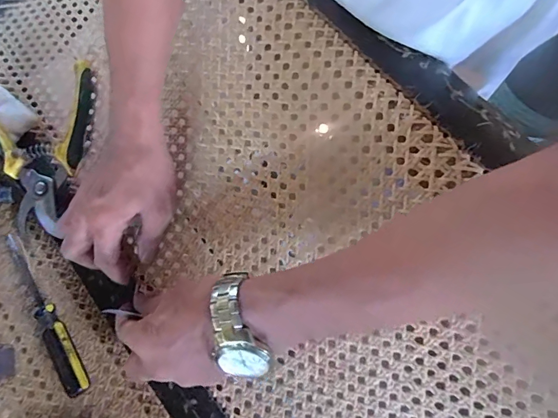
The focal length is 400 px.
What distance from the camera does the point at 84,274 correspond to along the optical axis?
389 millimetres

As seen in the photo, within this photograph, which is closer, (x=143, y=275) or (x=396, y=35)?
(x=396, y=35)

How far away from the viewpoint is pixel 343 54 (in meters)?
0.340

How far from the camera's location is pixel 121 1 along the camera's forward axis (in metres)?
0.292

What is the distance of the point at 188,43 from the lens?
0.369 meters

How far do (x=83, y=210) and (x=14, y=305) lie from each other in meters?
0.135

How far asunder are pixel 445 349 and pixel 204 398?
0.216 meters

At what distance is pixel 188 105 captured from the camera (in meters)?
0.376

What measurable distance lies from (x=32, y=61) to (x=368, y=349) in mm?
469

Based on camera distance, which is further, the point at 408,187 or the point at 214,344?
the point at 408,187

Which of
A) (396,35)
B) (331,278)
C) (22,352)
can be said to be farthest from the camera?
(22,352)

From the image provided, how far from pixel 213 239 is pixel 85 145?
0.581 feet

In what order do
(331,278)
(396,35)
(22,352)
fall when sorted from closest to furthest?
(331,278) < (396,35) < (22,352)

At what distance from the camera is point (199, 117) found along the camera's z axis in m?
0.374

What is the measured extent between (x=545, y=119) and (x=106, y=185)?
108.7cm

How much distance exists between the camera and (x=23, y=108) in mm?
412

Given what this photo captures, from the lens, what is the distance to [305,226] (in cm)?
35.8

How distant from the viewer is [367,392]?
0.362m

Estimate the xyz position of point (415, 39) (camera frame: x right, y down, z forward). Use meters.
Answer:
(0.109, -0.139, 0.331)

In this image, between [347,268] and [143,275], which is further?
[143,275]

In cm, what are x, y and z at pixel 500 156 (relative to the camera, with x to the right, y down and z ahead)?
(17.0, -4.3, 33.4)

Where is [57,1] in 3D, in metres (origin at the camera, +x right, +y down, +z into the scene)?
(-0.260, -0.244, 0.417)

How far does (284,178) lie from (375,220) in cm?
8.4
